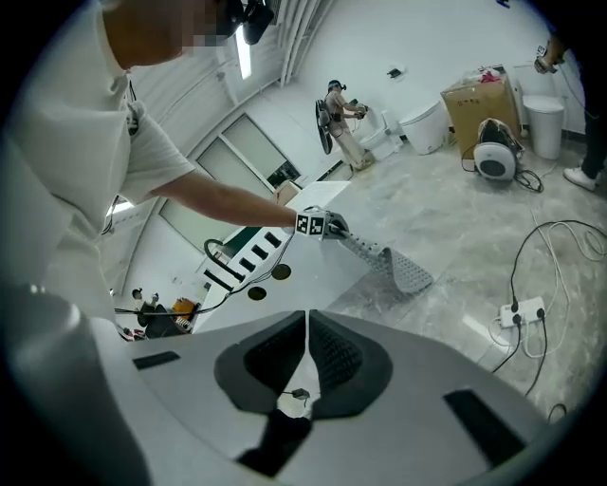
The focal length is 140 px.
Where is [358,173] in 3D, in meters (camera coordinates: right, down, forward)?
(0.933, -1.213, 2.304)

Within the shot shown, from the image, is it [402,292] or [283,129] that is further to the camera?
[283,129]

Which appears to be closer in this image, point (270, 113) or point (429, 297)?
point (429, 297)

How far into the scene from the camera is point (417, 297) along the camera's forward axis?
60.1 cm

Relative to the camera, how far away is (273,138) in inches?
117.81

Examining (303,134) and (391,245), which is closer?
(391,245)

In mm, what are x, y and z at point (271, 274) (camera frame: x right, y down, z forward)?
(-180, 177, 756)

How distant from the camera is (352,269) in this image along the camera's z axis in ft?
2.86

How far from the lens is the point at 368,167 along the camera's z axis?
218.0cm

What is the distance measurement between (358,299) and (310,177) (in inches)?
134.25

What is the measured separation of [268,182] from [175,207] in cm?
259.9

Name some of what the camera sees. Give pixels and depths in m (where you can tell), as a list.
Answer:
- mat [400,269]
- tub [282,271]: 0.763 m

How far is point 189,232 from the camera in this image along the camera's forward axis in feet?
10.86

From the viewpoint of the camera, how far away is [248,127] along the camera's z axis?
280.2 centimetres

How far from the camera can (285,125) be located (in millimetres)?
2932

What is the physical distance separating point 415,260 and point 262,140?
384.9cm

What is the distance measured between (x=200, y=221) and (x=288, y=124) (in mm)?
3343

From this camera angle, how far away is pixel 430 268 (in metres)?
0.64
